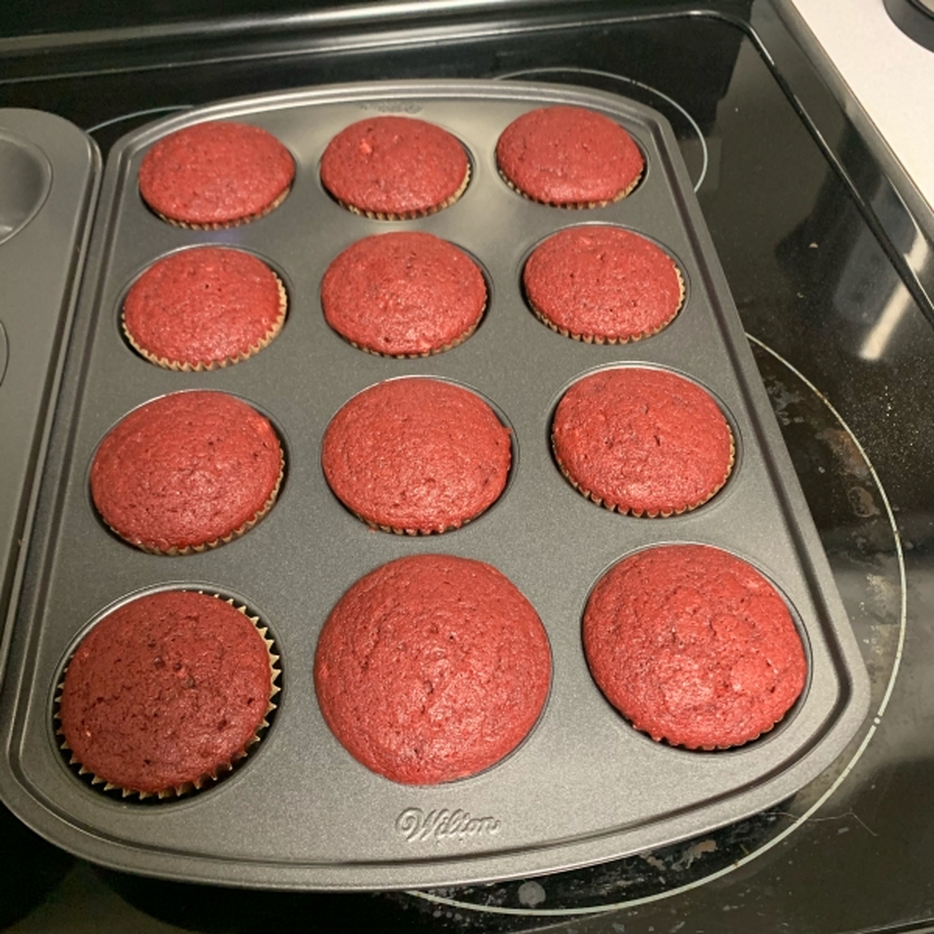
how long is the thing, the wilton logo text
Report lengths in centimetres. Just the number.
3.0
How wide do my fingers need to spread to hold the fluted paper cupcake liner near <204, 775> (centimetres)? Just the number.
6.6
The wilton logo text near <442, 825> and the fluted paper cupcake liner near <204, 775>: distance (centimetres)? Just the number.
7.3
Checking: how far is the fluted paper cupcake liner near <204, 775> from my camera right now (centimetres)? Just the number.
34.6
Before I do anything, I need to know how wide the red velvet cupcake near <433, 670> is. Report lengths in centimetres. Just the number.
7.2
